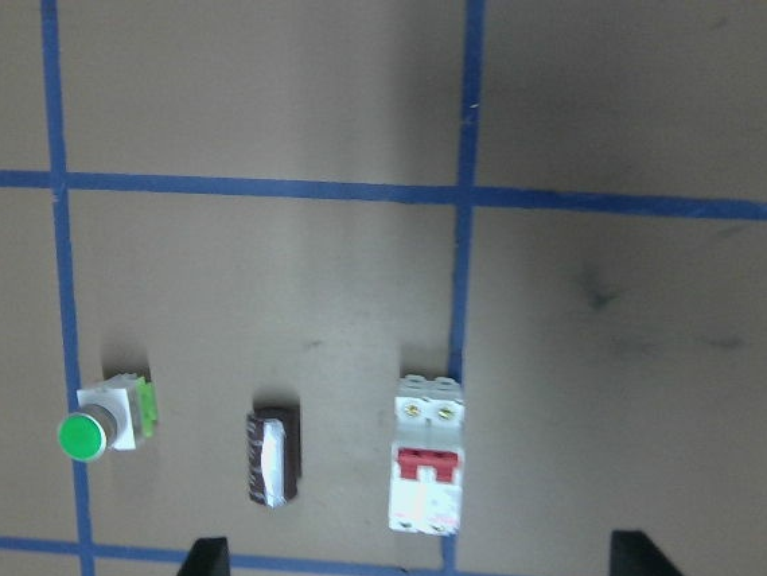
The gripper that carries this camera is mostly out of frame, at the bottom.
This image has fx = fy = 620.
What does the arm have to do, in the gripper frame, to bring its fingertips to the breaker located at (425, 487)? 2.0cm to the right, 4.8cm down, 16.9cm forward
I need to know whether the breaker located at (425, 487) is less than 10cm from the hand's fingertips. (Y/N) N
